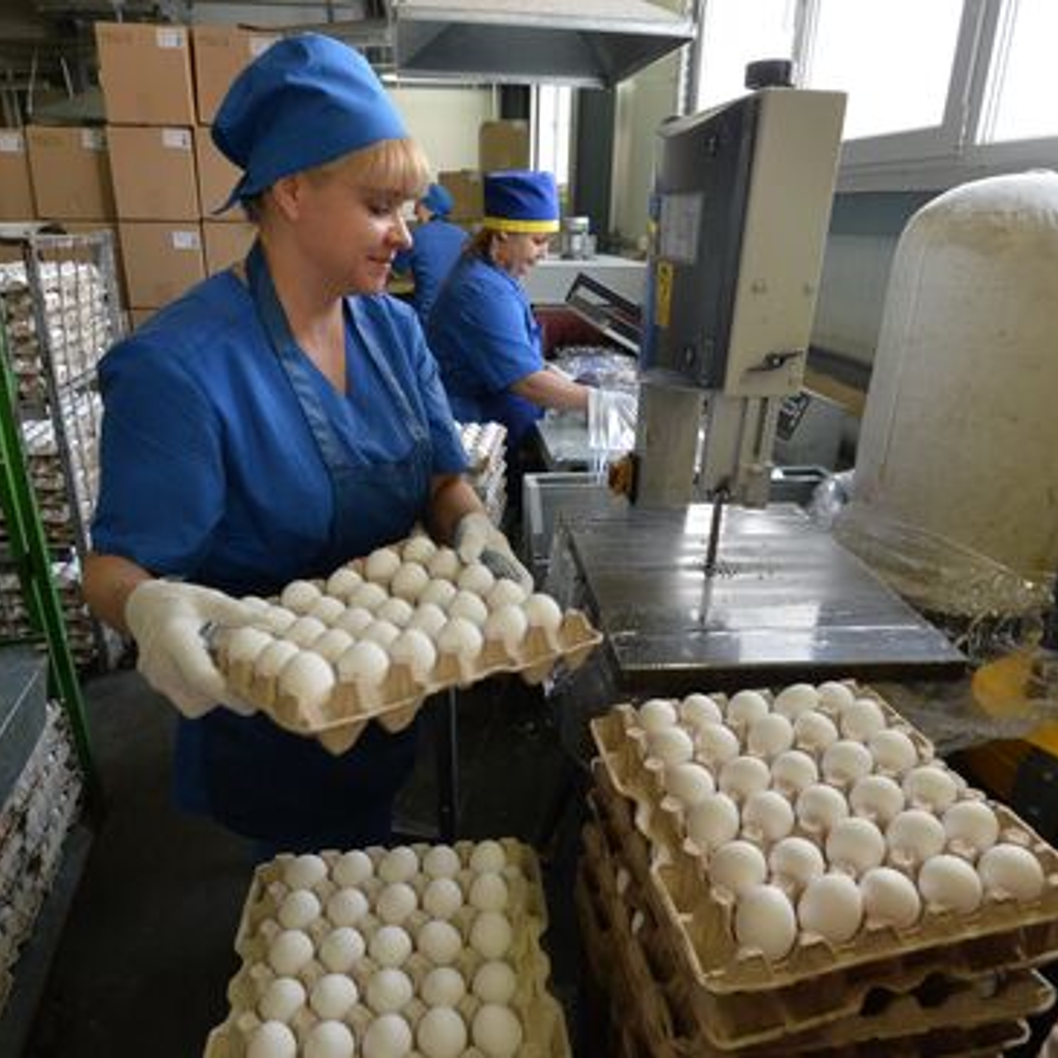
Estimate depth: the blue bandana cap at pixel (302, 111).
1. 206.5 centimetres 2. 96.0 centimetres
2.

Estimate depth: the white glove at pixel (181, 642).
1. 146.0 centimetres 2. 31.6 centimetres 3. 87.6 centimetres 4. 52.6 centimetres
3.

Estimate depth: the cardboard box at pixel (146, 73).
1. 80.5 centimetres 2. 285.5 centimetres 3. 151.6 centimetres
2.

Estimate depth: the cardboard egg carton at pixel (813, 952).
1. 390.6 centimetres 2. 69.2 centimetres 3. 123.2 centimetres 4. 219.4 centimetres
2.

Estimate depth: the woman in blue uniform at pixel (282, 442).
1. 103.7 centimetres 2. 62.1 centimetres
1.

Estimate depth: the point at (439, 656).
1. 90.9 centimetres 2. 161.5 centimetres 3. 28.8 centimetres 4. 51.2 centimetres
1.

